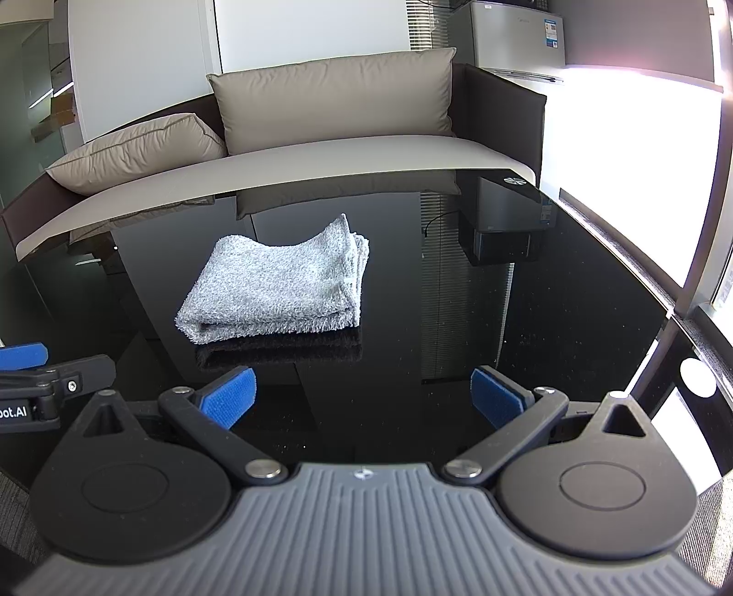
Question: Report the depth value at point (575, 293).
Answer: around 25.1 cm

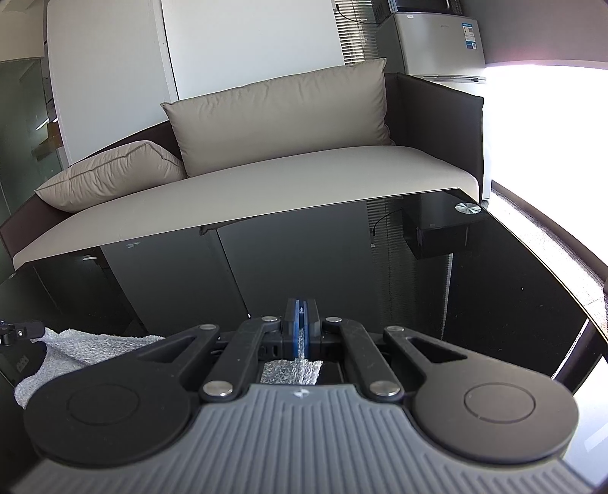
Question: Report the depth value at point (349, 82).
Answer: around 95.5 cm

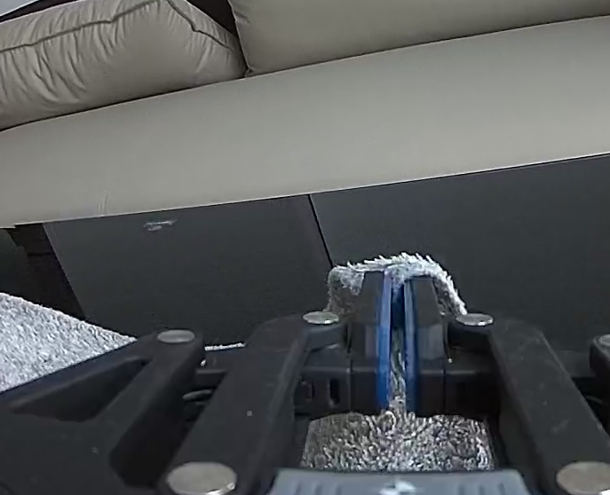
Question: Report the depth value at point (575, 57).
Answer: around 83.6 cm

